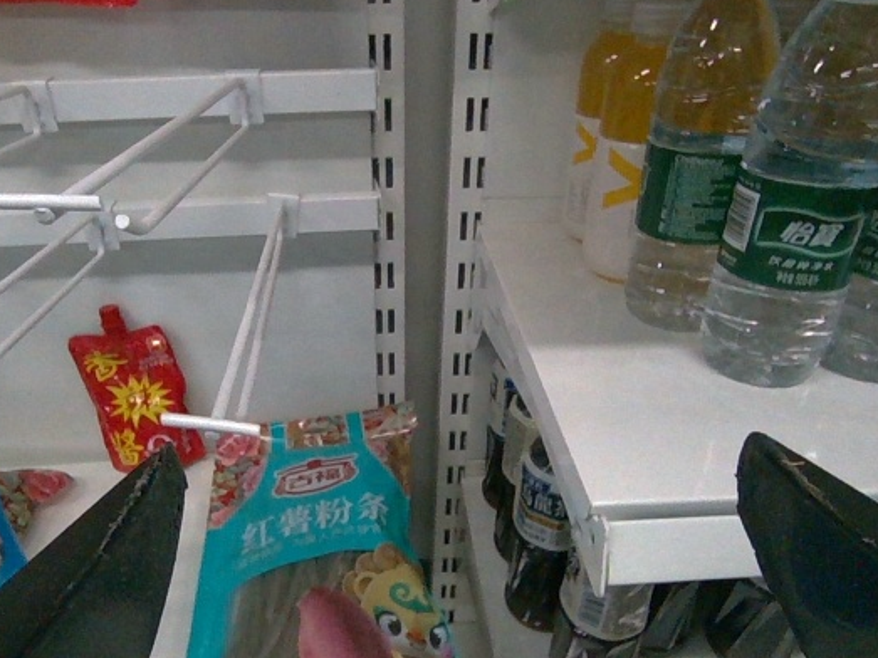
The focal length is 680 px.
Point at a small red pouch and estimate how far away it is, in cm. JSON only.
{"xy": [130, 368], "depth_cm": 62.7}
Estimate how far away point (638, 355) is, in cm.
41.1
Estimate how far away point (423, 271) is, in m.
0.64
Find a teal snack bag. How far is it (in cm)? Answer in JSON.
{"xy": [319, 620], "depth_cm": 46.6}
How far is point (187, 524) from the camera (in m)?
0.61
